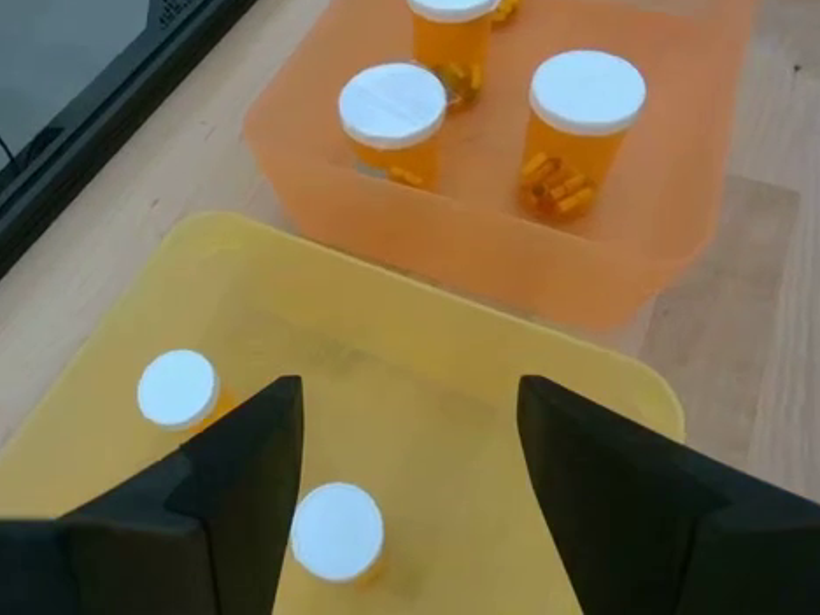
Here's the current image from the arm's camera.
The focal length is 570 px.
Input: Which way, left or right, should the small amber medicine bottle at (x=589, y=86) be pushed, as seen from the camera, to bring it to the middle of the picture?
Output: left
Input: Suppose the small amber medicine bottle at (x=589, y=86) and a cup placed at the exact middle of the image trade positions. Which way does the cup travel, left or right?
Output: right
